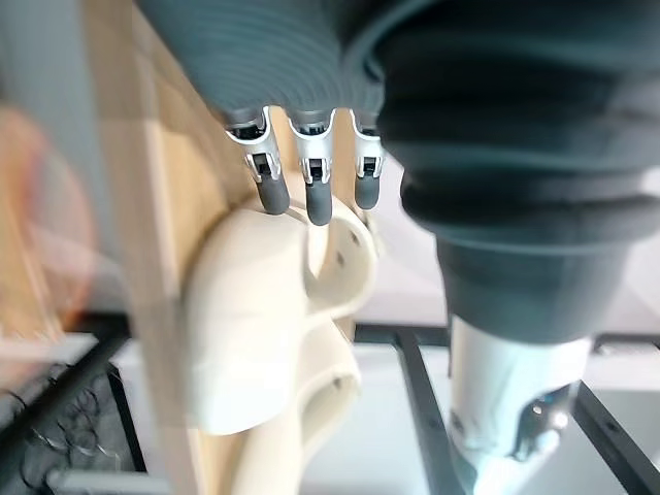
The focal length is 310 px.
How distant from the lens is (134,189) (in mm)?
86

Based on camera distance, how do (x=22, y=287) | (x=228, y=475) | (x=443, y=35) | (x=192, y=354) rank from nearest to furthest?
1. (x=443, y=35)
2. (x=192, y=354)
3. (x=228, y=475)
4. (x=22, y=287)

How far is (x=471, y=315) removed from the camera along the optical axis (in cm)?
6.5

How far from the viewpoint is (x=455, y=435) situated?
8.8 centimetres

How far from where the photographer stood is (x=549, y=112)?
0.144 ft

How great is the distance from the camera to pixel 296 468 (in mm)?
164

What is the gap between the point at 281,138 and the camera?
16.1 centimetres

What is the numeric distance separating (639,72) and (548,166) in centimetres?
1.5

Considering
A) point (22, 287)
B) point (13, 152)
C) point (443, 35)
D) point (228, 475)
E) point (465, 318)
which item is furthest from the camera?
point (22, 287)

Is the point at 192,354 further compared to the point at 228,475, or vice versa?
the point at 228,475

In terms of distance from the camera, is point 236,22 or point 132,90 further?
point 132,90

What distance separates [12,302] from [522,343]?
1.461 ft

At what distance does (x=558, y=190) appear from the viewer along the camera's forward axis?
0.162ft

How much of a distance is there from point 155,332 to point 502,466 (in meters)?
0.10

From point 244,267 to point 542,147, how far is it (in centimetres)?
8.6

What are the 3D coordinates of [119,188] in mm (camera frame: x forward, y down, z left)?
(89, -19, 63)

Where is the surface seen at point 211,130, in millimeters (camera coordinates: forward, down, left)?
(98, -39, 40)

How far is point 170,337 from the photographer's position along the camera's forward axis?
95 mm

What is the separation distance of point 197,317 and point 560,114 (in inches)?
3.75

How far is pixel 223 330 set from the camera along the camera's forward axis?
0.09 metres

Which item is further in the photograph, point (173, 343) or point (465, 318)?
point (173, 343)

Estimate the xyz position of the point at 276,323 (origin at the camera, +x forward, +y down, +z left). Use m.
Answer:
(0.105, 0.023, 0.021)
